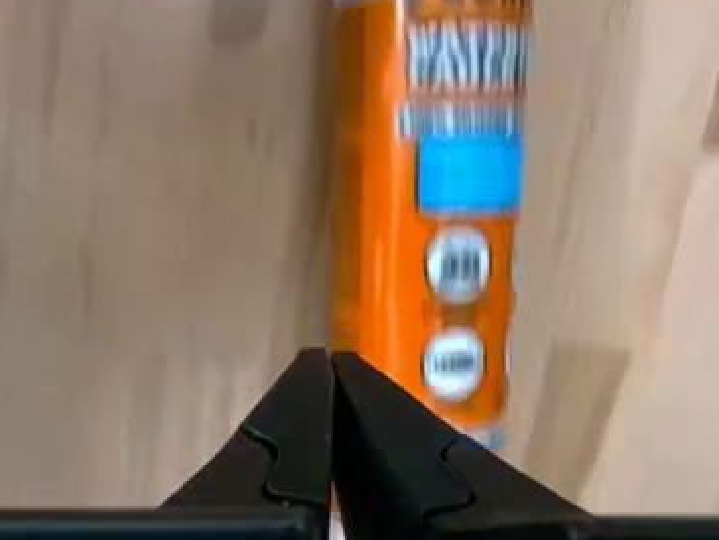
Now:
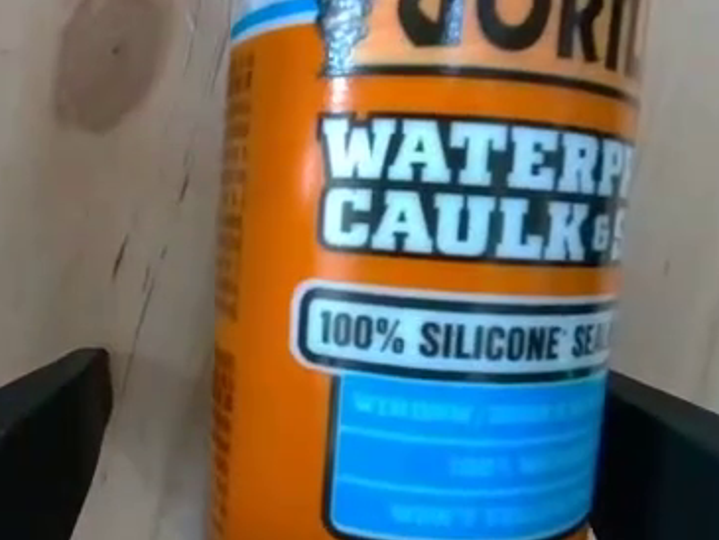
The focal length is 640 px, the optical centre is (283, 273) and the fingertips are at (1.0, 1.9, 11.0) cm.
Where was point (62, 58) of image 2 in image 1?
[215, 4]
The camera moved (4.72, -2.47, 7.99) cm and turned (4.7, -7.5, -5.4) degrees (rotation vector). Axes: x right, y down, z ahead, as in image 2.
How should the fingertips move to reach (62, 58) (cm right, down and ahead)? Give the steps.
In image 1: (215, 4)
Lens distortion: small
Corrected for the turn = (215, 4) rotated by (-4.7, 7.5, 5.4) degrees = (322, 63)
Parallax in x = 322 - 62 = 260 px
Pixels from centre = 322 - 283 = 39 px
Depth = (focal length * move right - pixels from centre * move ahead) / parallax = (640 * 4.72 - 39 * 7.99) / 260 = (3020.8 - 311.61) / 260 = 2709.19 / 260 = 10.4 cm
Right of the camera = (x - centre x) * depth / focal length = (62 - 283) * 10.4 / 640 = -3.6 cm
Down from the camera = (y - centre y) * depth / focal length = (58 - 273) * 10.4 / 640 = -3.5 cm
From the fingertips = (right, down, depth) - fingertips = (-3.6, -3.5, 10.4) - (1.0, 1.9, 11.0) = (-4.6, -5.4, -0.6) cm
If I closed now, would that point be between the fingertips? no
